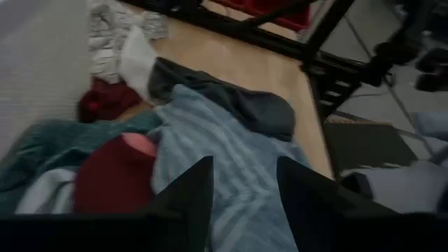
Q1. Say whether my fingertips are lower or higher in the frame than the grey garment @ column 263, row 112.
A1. In the frame, the fingertips appear lower than the grey garment @ column 263, row 112.

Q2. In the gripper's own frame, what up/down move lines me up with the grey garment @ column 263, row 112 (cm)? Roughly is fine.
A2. Move 5 cm down.

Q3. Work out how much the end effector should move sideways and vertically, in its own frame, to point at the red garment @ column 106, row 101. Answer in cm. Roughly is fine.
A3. It's 19 cm to the left and 2 cm down in the gripper's frame.

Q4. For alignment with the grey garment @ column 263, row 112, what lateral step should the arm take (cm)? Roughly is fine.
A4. 5 cm to the right, more or less.

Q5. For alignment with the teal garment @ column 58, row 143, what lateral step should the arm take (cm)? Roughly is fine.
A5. 18 cm to the left, more or less.

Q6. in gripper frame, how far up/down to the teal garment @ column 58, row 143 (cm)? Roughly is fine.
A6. It's 4 cm down.

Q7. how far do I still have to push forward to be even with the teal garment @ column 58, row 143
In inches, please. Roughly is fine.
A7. About 5 in along the axis.

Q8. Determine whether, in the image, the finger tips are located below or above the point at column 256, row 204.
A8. In the image, the finger tips are above the point at column 256, row 204.

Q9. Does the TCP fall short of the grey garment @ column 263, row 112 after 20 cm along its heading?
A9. yes

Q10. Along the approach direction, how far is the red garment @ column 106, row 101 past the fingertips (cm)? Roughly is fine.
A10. The red garment @ column 106, row 101: 23 cm.

